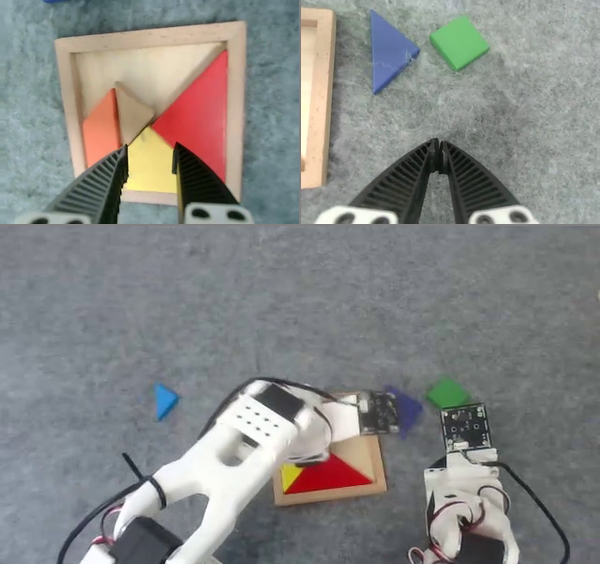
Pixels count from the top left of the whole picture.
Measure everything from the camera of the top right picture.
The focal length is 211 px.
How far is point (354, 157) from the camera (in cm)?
14.6
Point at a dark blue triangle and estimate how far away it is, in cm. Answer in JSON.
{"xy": [387, 51], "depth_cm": 16.2}
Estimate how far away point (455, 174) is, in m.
0.100
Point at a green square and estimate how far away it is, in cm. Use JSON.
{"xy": [460, 42], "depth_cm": 17.4}
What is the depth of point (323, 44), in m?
0.150
